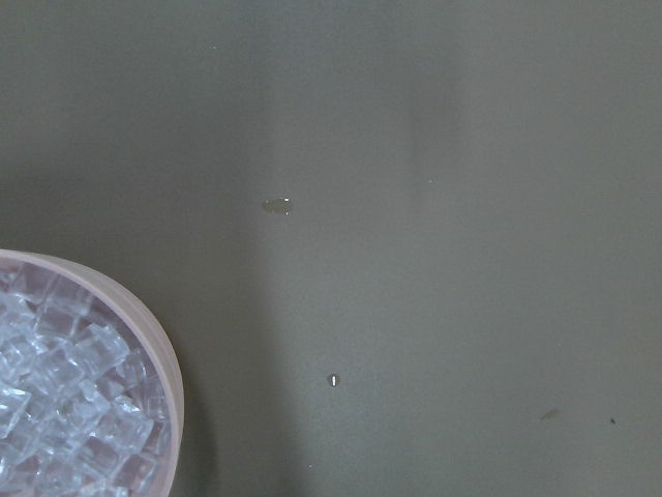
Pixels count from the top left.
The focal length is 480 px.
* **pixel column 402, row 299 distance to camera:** 0.355m.
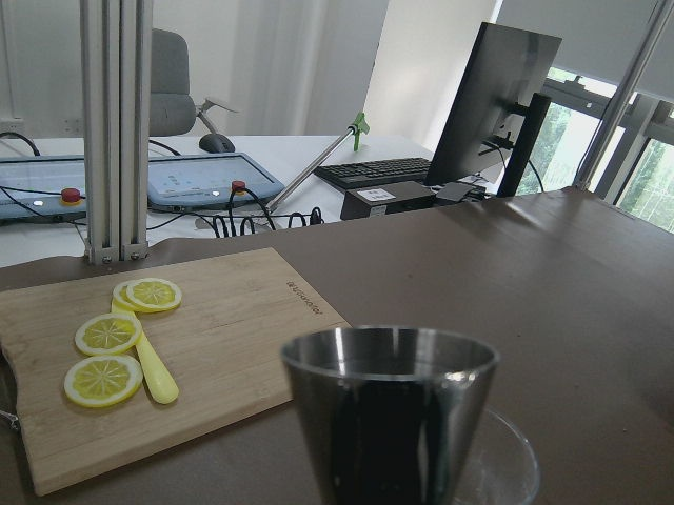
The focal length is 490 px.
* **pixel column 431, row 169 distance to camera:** 0.990m.
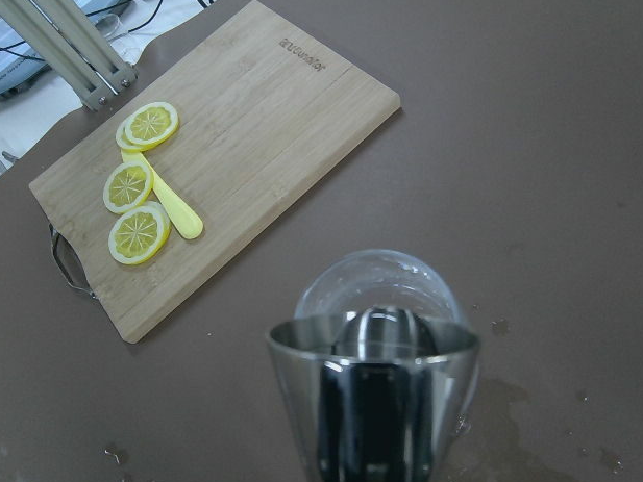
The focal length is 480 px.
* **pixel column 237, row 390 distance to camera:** 0.386m.
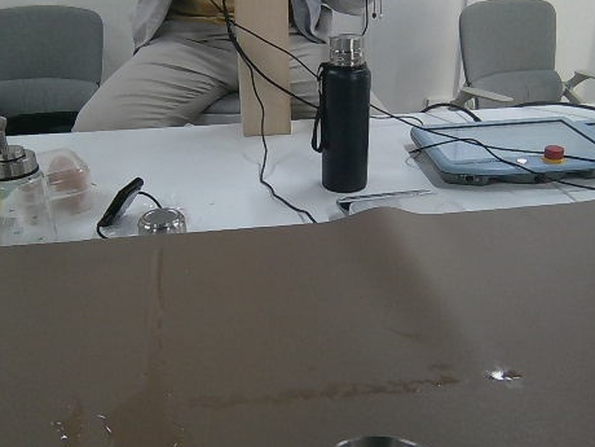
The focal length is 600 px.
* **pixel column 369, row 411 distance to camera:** 0.364m.
